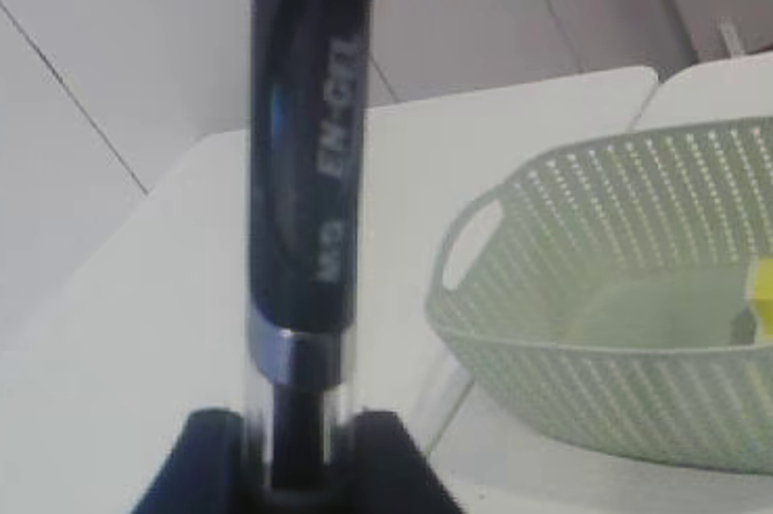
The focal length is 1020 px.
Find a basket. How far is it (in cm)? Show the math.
Position in the image: (657, 209)
Edge pixels: (674, 128), (674, 462)
Apparent size = 462 - 128 = 334 px
True size ≈ 17.1 cm
Distance from the camera = focal length * true size / apparent size = 1020 * 17.1 / 334 = 52.2 cm
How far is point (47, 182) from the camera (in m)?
1.060
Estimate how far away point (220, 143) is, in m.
1.145
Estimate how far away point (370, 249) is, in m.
0.788
